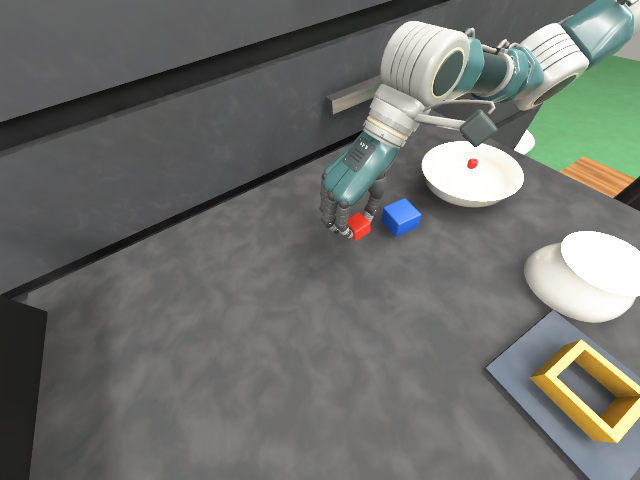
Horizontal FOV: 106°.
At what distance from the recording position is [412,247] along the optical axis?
1.449ft

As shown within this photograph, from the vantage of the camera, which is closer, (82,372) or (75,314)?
(82,372)

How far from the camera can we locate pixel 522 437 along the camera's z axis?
0.280 meters

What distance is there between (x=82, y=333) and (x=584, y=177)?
7.047ft

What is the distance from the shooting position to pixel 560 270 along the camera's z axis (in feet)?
1.114

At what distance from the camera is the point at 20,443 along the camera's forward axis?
0.313 metres

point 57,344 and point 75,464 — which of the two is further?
point 57,344

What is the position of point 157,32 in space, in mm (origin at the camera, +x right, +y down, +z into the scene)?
(-241, -308, 359)

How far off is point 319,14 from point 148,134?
0.385m

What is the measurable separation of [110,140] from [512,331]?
0.706 m

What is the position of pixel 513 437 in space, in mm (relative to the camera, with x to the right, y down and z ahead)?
(225, 229, 280)

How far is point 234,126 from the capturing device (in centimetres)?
50.6

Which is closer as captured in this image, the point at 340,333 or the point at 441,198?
the point at 340,333

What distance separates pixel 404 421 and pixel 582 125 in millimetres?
2833

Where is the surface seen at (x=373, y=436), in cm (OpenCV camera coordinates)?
(6.5, 23.9, 29.4)

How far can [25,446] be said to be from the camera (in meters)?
0.316

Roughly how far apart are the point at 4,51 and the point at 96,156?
0.148m

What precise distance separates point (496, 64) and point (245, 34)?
393 mm

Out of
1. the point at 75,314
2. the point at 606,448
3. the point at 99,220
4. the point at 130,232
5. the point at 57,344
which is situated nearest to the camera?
the point at 606,448

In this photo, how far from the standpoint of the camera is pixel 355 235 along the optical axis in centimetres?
39.6

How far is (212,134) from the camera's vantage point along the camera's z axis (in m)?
0.494

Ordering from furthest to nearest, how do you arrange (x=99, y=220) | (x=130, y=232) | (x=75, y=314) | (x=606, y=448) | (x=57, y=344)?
1. (x=130, y=232)
2. (x=99, y=220)
3. (x=75, y=314)
4. (x=57, y=344)
5. (x=606, y=448)

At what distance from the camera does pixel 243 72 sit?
18.09 inches
